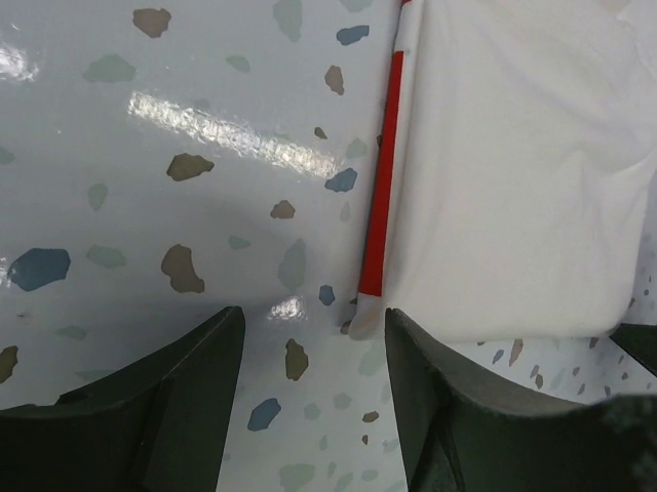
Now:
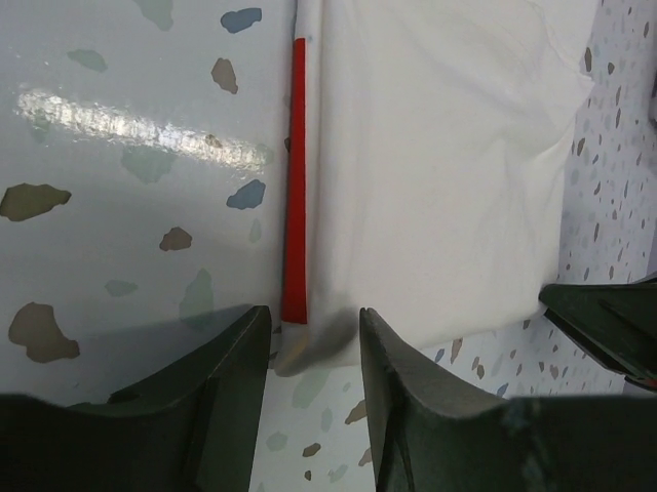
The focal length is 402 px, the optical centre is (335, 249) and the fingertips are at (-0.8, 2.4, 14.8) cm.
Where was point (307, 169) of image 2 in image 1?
[394, 163]
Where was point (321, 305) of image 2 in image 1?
[396, 281]
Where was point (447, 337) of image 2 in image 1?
[508, 334]
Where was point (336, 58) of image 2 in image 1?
[428, 69]
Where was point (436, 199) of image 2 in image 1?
[507, 201]
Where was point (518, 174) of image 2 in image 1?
[595, 188]
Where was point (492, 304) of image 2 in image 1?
[556, 312]
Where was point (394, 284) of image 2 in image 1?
[461, 274]
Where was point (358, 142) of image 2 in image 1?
[440, 143]
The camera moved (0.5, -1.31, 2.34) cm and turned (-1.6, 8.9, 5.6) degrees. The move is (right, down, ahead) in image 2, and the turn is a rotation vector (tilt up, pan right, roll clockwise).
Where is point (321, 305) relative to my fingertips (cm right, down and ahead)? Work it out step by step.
Match in image 1: (396, 281)
Lens distortion: small
Without the rotation = (396, 281) rotated by (1.6, -8.9, -5.6) degrees = (335, 266)
Shift in y = 266 - 305 = -39 px
Pixels from centre = 266 - 249 = 17 px
Depth = (focal length * move down - pixels from centre * move ahead) / shift = (402 * (-1.31) - 17 * 2.34) / (-39) = (-526.62 - 39.78) / (-39) = -566.4 / (-39) = 14.5 cm
Right of the camera = (x - centre x) * depth / focal length = (321 - 335) * 14.5 / 402 = -0.5 cm
Down from the camera = (y - centre y) * depth / focal length = (305 - 249) * 14.5 / 402 = 2.0 cm
Offset = (right, down, depth) - fingertips = (-0.5, 2.0, 14.5) - (-0.8, 2.4, 14.8) = (0.3, -0.4, -0.3) cm
Between the fingers? yes
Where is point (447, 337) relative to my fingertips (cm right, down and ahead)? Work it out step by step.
Match in image 1: (508, 334)
Lens distortion: small
Without the rotation = (508, 334) rotated by (1.6, -8.9, -5.6) degrees = (444, 305)
Shift in y = 305 - 337 = -32 px
Pixels from centre = 305 - 249 = 56 px
Depth = (focal length * move down - pixels from centre * move ahead) / shift = (402 * (-1.31) - 56 * 2.34) / (-32) = (-526.62 - 131.04) / (-32) = -657.66 / (-32) = 20.6 cm
Right of the camera = (x - centre x) * depth / focal length = (447 - 335) * 20.6 / 402 = 5.7 cm
Down from the camera = (y - centre y) * depth / focal length = (337 - 249) * 20.6 / 402 = 4.5 cm
Offset = (right, down, depth) - fingertips = (5.7, 4.5, 20.6) - (-0.8, 2.4, 14.8) = (6.5, 2.1, 5.8) cm
Between the fingers? no
